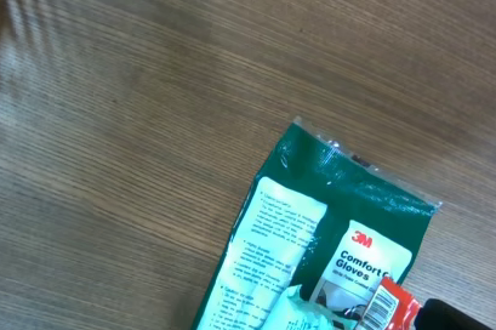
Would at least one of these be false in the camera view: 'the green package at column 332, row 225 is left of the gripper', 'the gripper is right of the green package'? yes
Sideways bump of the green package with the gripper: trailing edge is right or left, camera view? left
